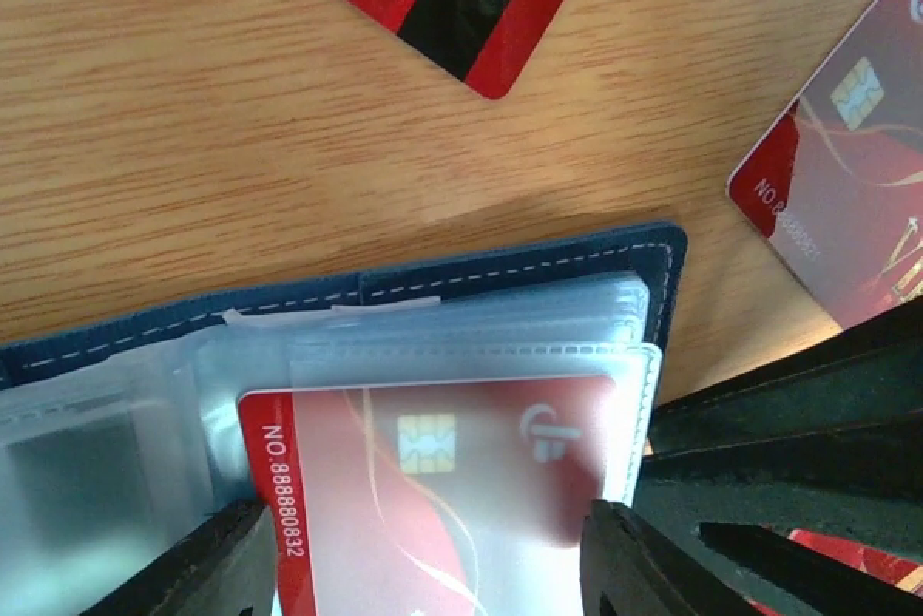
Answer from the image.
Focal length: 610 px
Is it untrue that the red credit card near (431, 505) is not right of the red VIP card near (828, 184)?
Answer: no
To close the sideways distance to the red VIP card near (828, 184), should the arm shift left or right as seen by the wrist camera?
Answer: right
